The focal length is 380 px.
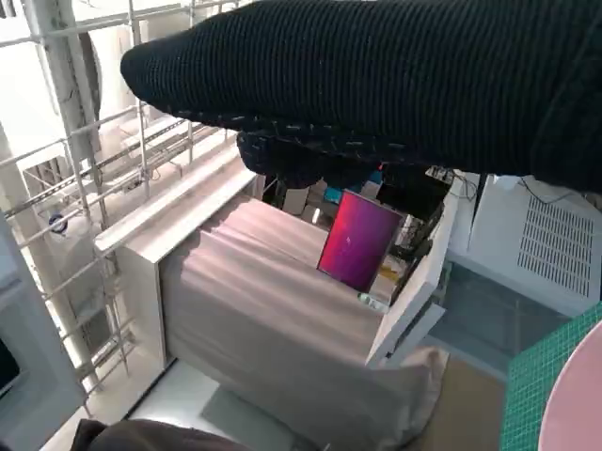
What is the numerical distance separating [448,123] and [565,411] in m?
0.271

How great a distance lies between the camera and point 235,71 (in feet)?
0.245

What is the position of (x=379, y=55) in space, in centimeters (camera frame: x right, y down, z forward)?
(1.4, -2.9, 6.4)

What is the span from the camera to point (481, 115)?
6.1 centimetres

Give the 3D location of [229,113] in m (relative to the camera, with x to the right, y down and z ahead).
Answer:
(-0.015, -0.024, 0.081)

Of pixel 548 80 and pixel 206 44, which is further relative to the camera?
pixel 206 44

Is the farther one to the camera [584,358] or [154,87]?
[584,358]

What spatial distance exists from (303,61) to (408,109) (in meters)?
0.021

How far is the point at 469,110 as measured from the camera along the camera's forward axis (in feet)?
0.200

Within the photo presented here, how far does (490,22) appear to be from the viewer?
57 millimetres

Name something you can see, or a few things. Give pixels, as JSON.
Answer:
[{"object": "magenta panel", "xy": [357, 240]}, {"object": "pale draped cloth", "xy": [272, 318]}, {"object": "green cutting mat", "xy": [550, 376]}, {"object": "white wire rack", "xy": [84, 160]}]

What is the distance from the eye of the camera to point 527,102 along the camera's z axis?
57 mm

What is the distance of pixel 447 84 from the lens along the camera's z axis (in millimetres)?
62

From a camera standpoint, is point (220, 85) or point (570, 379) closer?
point (220, 85)

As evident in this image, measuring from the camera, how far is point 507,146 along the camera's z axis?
0.201 ft

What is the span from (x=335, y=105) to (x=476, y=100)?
0.024m

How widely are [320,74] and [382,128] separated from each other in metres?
0.015

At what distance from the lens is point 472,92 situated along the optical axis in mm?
60
